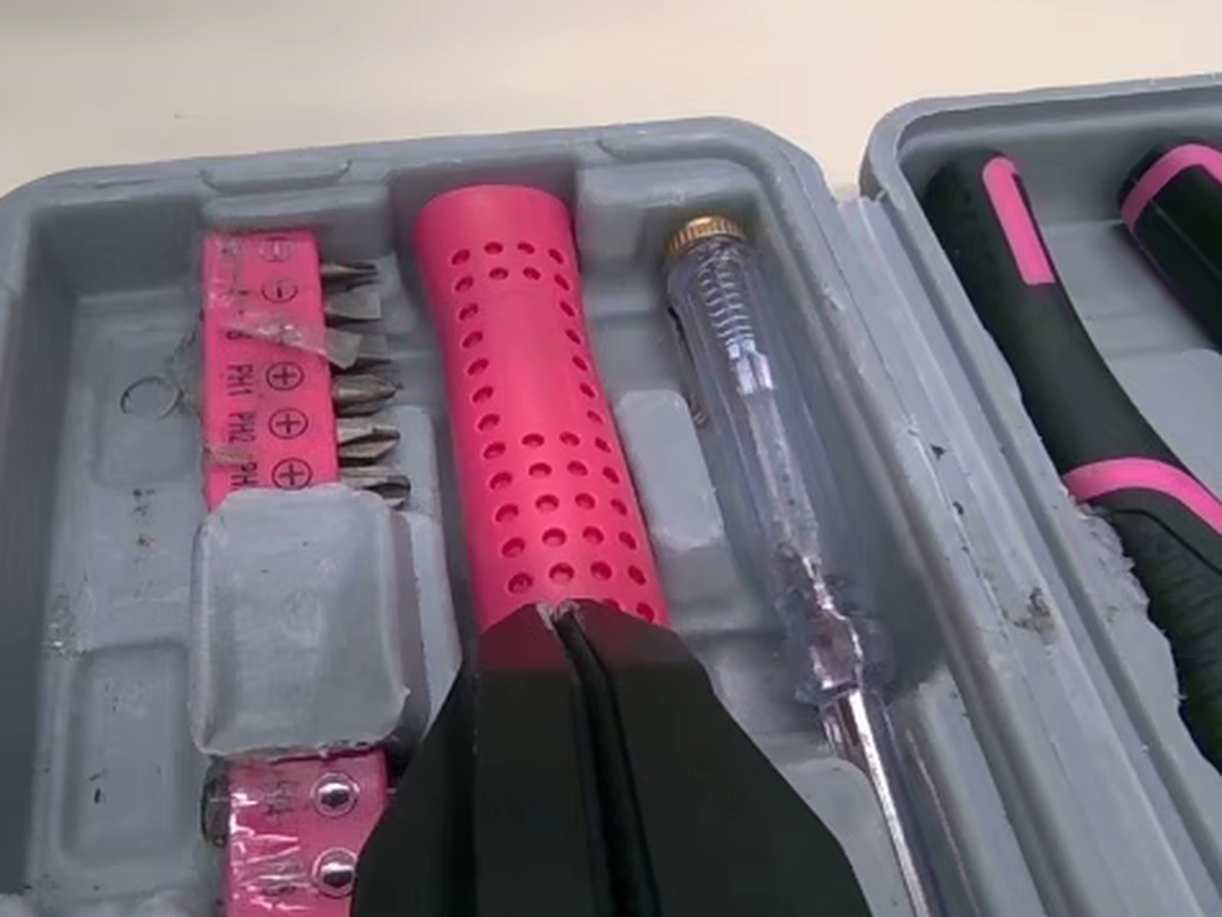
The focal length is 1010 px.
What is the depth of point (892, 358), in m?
0.124
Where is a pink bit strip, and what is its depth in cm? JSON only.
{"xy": [1005, 191], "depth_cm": 14.2}
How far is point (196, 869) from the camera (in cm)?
10.1
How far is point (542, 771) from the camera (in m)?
0.070
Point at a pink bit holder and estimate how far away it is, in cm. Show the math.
Position in the image: (548, 497)
Edges: (452, 424), (604, 398)
Size in the image = sqrt((604 - 452)^2 + (424 - 398)^2) = 154 px
True size ≈ 1.9 cm
Depth = focal length * true size / size in the image = 1010 * 1.9 / 154 = 12.5 cm
